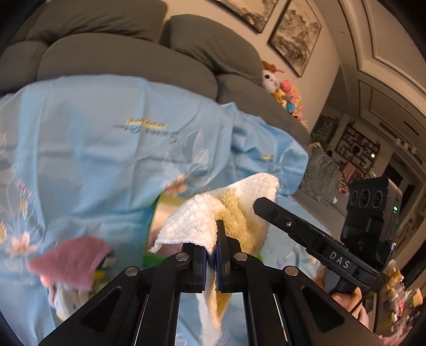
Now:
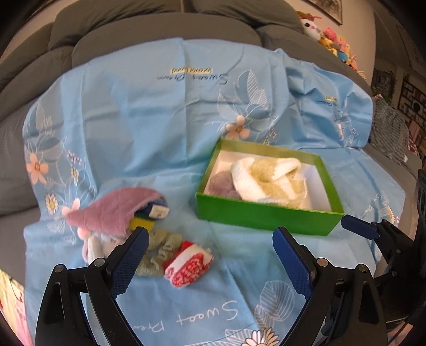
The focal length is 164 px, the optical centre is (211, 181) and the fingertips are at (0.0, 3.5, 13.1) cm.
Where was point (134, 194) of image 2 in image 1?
[88, 246]
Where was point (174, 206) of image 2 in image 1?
[118, 255]
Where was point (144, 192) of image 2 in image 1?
[96, 243]
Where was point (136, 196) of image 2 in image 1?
[90, 249]
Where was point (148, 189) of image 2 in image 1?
[97, 239]
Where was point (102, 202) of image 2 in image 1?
[60, 252]
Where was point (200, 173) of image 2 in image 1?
[140, 225]
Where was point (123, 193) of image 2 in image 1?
[78, 244]
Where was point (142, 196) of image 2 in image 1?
[95, 249]
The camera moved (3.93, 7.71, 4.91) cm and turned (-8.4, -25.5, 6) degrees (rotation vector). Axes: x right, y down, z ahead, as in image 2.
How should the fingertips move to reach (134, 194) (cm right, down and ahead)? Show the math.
Match in image 1: (88, 246)
Lens distortion: too large to triangulate
Estimated depth ≈ 26.5 cm
Right of the camera ≈ -13.6 cm
Down from the camera ≈ 2.3 cm
From the fingertips = (right, down, depth) - fingertips = (-13.6, 2.3, 26.5) - (0.0, 3.5, 13.1) = (-13.6, -1.2, 13.4) cm
Between the fingers? no
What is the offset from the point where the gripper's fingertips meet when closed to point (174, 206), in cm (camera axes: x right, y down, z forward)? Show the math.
Match in image 1: (118, 255)
Lens distortion: too large to triangulate
Estimated depth ≈ 33.1 cm
Right of the camera ≈ -7.6 cm
Down from the camera ≈ 5.3 cm
From the fingertips = (right, down, depth) - fingertips = (-7.6, 5.3, 33.1) - (0.0, 3.5, 13.1) = (-7.6, 1.8, 20.0) cm
Between the fingers? no
